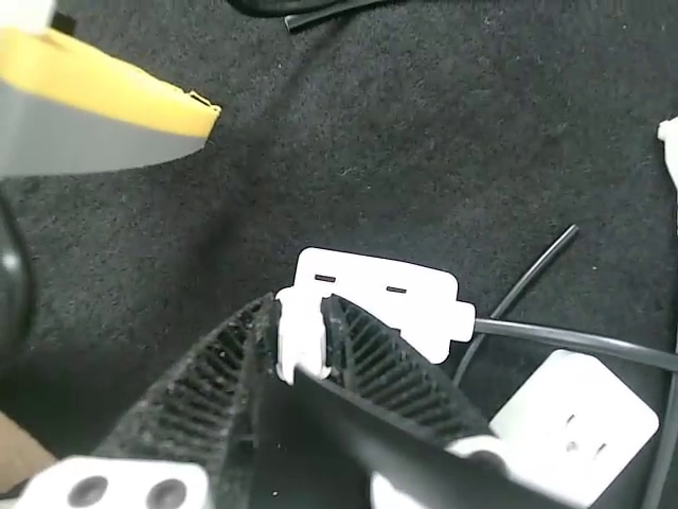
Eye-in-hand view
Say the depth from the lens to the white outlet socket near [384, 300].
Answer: 0.137 m
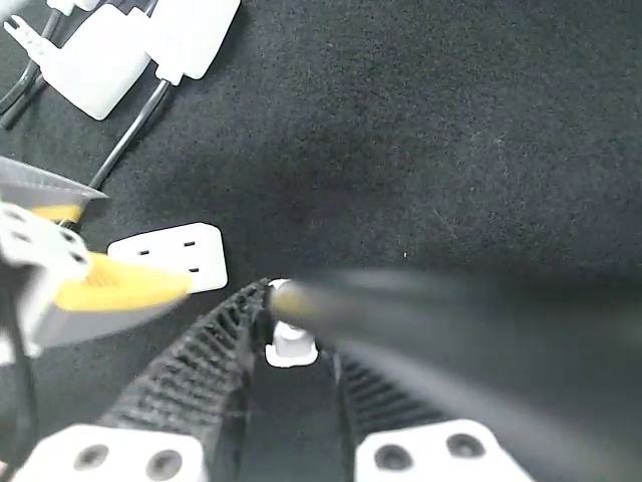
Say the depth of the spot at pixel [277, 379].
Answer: 0.205 m
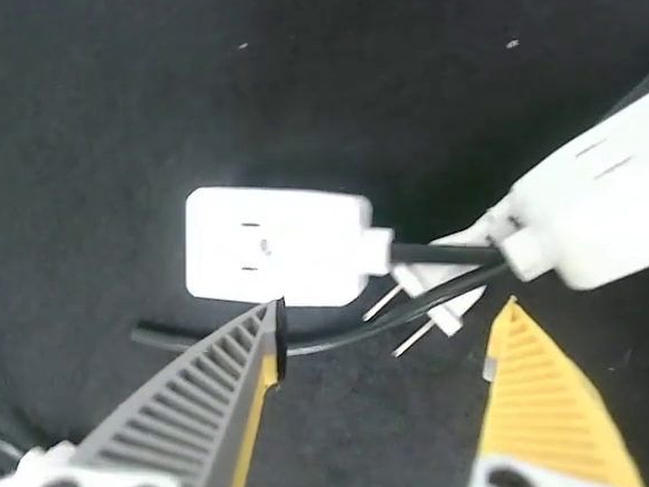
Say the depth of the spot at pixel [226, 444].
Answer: 0.088 m
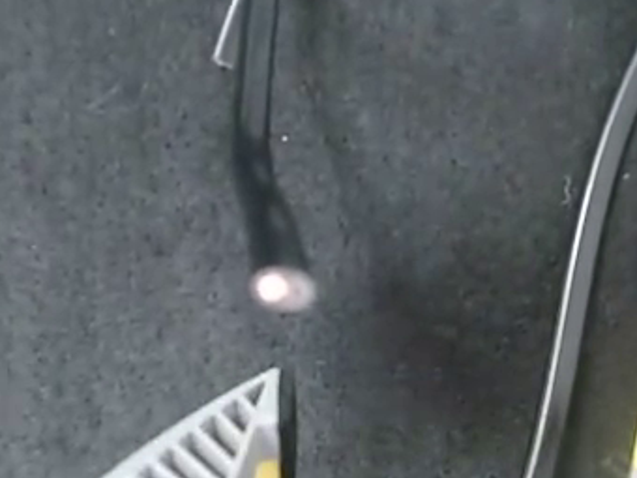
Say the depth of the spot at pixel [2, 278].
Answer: 0.148 m
